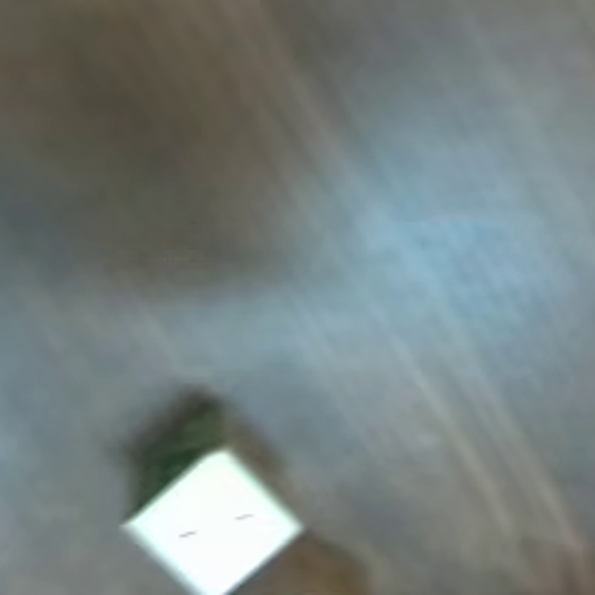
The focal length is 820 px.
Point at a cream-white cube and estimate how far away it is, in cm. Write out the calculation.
Pixel: (218, 523)
Endpoints: (168, 572), (258, 483)
Span in the image = √((258 - 168)² + (572 - 483)²) = 127 px
Actual span ≈ 3.1 cm
Depth = focal length × actual span / span in the image = 820 × 3.1 / 127 = 20.0 cm
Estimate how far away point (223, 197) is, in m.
0.216
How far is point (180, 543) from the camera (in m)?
0.197
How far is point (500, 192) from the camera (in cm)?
22.4
